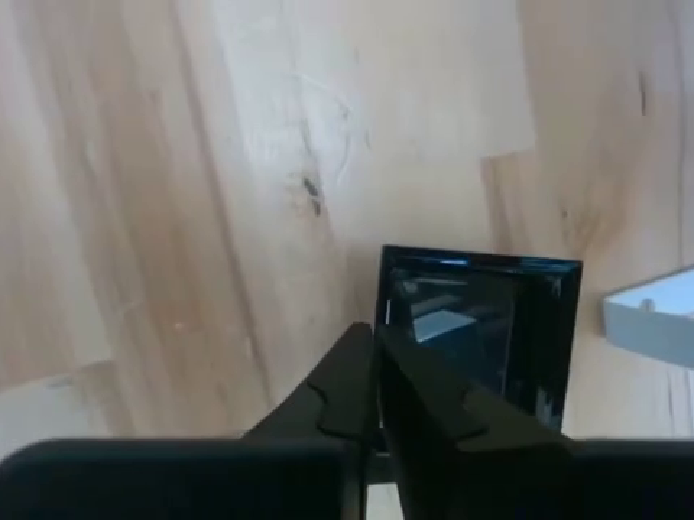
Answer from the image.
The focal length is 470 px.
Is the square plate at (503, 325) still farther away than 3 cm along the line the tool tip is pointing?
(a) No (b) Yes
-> (a) No
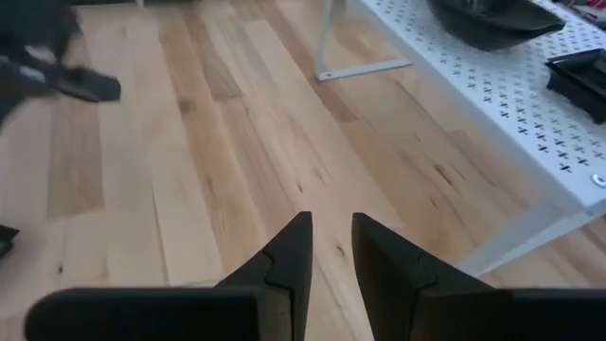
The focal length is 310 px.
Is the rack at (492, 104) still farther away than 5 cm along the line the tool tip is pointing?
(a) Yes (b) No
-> (a) Yes
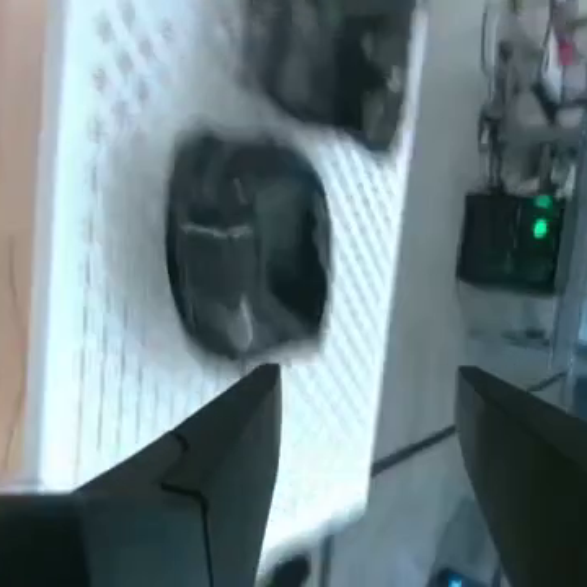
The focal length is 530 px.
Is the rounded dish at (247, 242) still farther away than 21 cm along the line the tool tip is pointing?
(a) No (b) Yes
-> (a) No
